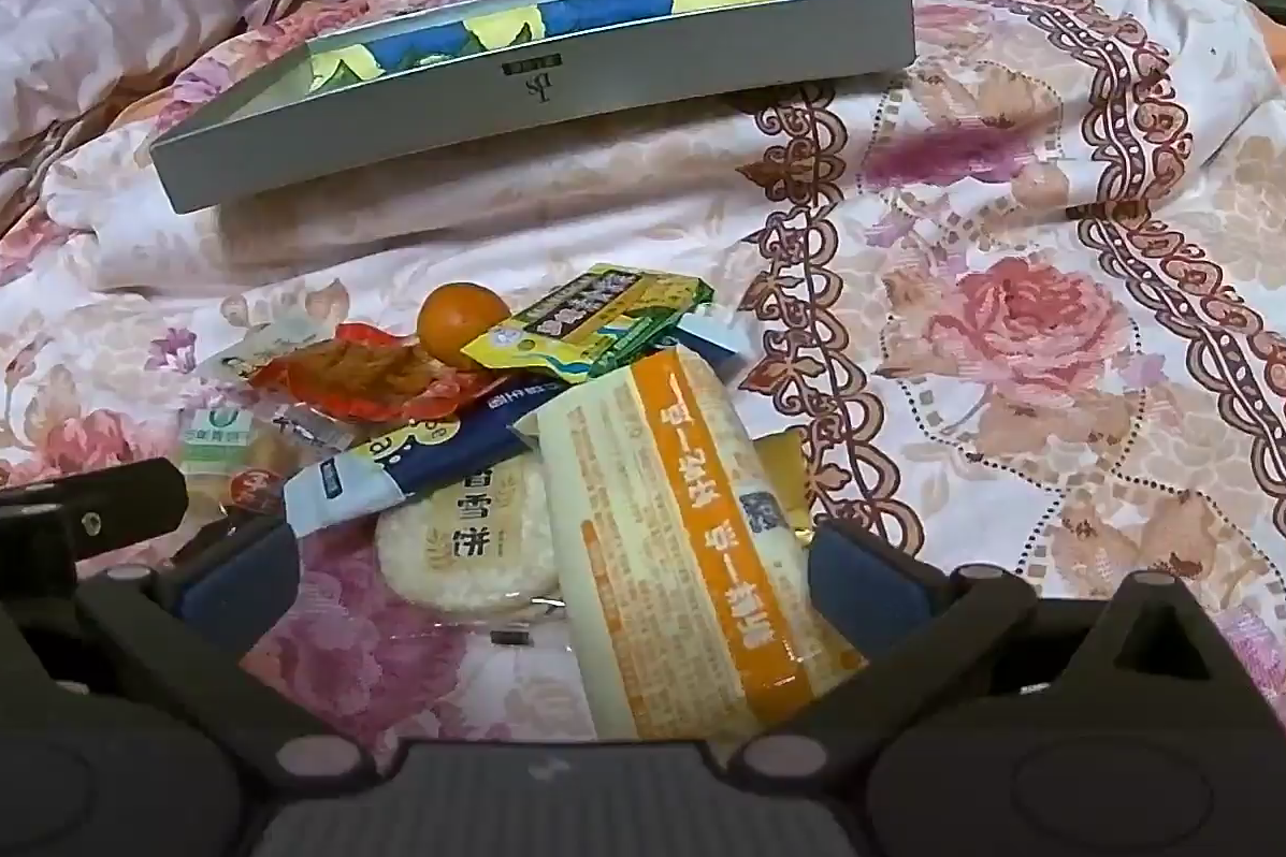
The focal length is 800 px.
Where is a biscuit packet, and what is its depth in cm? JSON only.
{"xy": [697, 630], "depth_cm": 16.6}
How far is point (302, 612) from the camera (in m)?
0.251
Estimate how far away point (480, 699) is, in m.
0.213
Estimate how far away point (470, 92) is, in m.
0.317
